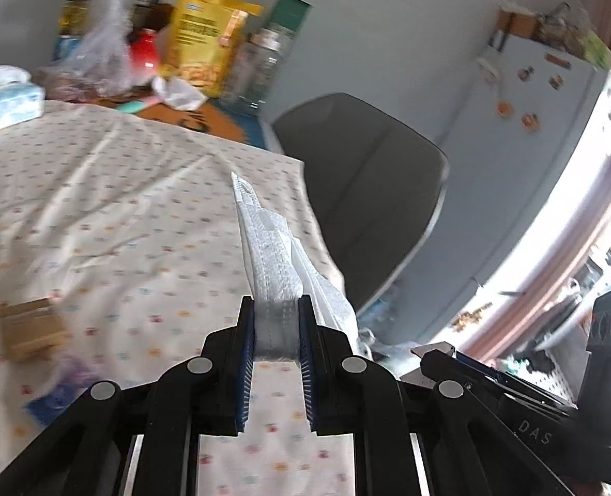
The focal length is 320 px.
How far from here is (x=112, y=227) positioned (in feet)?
0.92

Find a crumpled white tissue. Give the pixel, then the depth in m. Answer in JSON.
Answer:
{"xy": [178, 93], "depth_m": 0.633}

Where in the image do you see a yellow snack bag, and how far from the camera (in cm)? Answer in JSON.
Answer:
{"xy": [207, 39], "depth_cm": 61.7}

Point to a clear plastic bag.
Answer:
[108,34]

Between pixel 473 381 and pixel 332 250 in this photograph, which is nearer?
pixel 473 381

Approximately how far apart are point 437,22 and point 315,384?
1233mm

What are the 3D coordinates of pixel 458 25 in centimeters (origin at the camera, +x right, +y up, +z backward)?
(59.8, 80.0, -86.4)

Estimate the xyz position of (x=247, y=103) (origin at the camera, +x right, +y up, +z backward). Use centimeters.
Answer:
(-14.3, 36.7, -73.8)

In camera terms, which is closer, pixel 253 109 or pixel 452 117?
pixel 253 109

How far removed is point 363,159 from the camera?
30.61 inches

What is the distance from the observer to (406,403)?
0.234 ft

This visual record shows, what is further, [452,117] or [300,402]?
[452,117]

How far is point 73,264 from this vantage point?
0.23 meters

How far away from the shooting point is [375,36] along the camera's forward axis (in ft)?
2.86

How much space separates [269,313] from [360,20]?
1.06 meters

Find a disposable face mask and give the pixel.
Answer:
(269, 251)

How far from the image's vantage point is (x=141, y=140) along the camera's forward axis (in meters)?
0.43

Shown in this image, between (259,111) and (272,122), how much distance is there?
46 mm

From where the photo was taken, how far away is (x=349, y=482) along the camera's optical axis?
19.4 cm

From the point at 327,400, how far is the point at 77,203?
13.22 inches

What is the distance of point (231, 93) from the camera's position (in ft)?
2.37

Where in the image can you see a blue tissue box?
[0, 101]
